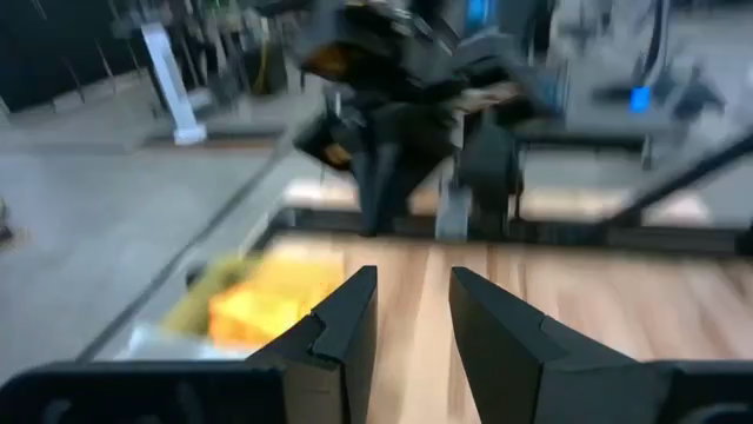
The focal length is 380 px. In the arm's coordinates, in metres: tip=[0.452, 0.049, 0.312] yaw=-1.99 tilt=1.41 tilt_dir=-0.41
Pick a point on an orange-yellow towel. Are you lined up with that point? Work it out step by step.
Orange-yellow towel: pixel (270, 309)
Going straight down, the gripper lands: below the image
Offset right in the image ≈ -0.165 m
Offset up in the image ≈ 0.272 m
Image right, in the arm's axes = (cos(yaw), sin(yaw)) = (cos(-1.99), sin(-1.99)) = (-0.407, -0.913)
Image up, in the arm's axes = (-sin(yaw), cos(yaw)) = (0.913, -0.407)
Move = offset right * image right + offset up * image up = -0.165 * (-0.407, -0.913) + 0.272 * (0.913, -0.407) = (0.315, 0.040) m
New position = tip + move = (0.452, 0.049) + (0.315, 0.040) = (0.767, 0.089) m
Length of the move = sqrt(0.315^2 + 0.040^2) = 0.318 m
Lined up (within 0.02 m)? 0.318 >= 0.02, so no
